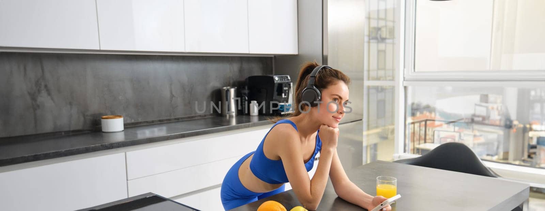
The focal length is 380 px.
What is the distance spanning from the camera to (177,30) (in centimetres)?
262

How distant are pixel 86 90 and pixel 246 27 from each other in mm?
1249

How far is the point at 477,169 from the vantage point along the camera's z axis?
2104 mm

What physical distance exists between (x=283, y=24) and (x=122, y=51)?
1374 millimetres

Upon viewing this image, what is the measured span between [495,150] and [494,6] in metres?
1.17

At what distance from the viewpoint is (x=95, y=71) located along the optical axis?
8.41 ft

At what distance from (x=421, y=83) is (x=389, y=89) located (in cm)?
31

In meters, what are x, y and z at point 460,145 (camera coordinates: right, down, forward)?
(1.08, 0.23, 2.21)

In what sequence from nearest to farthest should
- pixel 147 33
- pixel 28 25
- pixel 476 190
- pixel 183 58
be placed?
pixel 476 190
pixel 28 25
pixel 147 33
pixel 183 58

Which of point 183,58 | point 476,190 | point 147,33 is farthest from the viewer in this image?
point 183,58

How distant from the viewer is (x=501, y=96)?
3.07m

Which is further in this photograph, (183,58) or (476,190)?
(183,58)

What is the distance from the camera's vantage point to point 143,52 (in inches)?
104

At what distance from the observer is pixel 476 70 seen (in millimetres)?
3199

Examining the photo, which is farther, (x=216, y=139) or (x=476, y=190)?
(x=216, y=139)

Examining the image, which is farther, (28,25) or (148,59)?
(148,59)

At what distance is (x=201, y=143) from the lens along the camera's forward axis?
2.44 metres

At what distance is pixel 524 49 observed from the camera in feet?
9.63

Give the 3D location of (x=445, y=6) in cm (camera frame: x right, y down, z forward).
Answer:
(149, -85, 332)

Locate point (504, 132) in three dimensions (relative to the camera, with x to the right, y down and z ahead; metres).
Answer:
(1.86, 0.22, 3.07)

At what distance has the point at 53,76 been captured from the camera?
238cm

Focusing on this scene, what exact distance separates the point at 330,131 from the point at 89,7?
5.45 feet

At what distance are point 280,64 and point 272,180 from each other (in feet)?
7.29
